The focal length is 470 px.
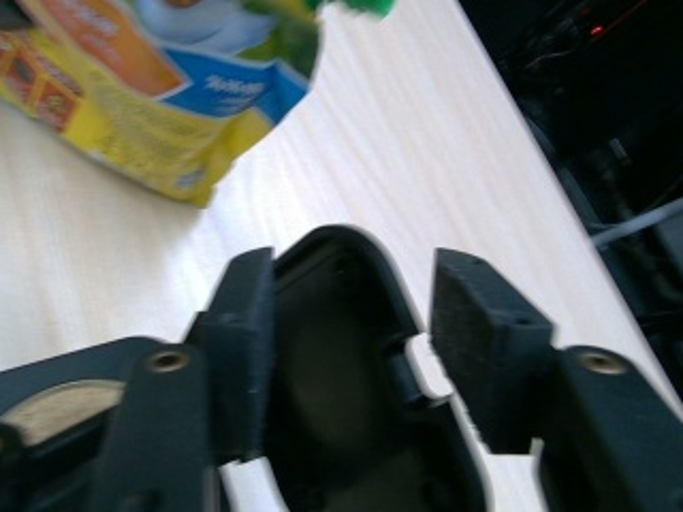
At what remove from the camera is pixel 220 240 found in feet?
0.856

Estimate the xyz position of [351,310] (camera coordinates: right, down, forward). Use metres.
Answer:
(0.002, 0.010, 0.090)

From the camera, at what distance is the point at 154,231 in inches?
9.53

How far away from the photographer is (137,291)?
0.226 meters

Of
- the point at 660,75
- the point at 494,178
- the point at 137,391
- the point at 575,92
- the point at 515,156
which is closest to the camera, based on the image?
the point at 137,391

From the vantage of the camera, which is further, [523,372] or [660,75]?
[660,75]

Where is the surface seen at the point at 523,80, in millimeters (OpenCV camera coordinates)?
(692, -672, 1805)

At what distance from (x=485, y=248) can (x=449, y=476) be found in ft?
1.064

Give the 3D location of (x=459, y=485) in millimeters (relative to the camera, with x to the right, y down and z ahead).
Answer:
(19, 37, 76)

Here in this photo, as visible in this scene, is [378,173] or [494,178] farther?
[494,178]

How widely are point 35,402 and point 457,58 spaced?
476 mm

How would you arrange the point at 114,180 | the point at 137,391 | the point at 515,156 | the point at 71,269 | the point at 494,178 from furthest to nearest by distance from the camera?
the point at 515,156, the point at 494,178, the point at 114,180, the point at 71,269, the point at 137,391

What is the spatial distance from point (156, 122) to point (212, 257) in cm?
9.5

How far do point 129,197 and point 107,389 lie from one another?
5.48 inches

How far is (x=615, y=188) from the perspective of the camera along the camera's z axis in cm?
180.8

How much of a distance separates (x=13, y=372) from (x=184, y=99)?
0.101 m

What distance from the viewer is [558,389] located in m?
0.069

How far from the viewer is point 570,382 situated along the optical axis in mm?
66

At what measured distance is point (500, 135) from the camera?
46.4 centimetres

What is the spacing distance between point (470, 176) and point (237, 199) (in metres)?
0.223

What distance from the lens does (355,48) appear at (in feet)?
1.304

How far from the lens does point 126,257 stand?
0.754 ft

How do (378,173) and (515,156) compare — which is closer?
(378,173)
